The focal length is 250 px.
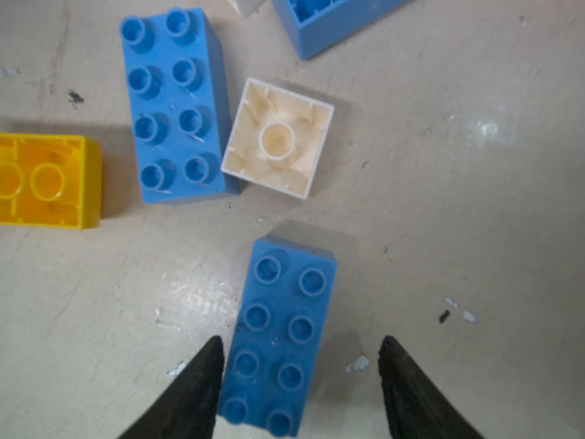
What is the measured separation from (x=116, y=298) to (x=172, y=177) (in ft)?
0.209

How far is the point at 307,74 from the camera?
106mm

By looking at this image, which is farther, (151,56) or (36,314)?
(36,314)

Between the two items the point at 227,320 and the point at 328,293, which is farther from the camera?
the point at 227,320

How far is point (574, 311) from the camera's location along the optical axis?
9.9cm

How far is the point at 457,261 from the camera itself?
4.04 inches

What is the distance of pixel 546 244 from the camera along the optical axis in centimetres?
9.9

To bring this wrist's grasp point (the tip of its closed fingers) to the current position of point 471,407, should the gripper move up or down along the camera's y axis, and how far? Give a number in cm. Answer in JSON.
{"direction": "down", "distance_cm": 2.6}

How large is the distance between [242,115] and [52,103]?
9.7cm

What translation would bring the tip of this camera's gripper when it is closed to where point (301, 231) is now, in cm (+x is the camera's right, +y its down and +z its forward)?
(0.1, -4.5, 1.3)

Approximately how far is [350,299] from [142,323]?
0.094 m

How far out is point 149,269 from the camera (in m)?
0.114

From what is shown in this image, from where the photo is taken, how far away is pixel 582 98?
97mm

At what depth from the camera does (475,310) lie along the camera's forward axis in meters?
0.102

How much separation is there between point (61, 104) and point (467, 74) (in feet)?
0.589

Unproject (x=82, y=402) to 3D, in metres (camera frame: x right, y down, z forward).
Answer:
(-0.096, 0.079, 0.118)

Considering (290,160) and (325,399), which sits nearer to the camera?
(290,160)

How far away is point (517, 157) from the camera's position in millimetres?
100

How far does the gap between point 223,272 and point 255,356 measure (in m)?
0.039

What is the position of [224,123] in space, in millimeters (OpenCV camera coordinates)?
(-27, -36, 100)

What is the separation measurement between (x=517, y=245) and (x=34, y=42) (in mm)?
230

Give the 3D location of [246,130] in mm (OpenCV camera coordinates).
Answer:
(-16, -30, 88)

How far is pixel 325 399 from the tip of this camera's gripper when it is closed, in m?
0.031

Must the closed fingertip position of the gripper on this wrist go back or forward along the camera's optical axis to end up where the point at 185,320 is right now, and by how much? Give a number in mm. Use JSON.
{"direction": "forward", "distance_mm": 18}

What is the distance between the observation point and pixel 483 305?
10.2cm
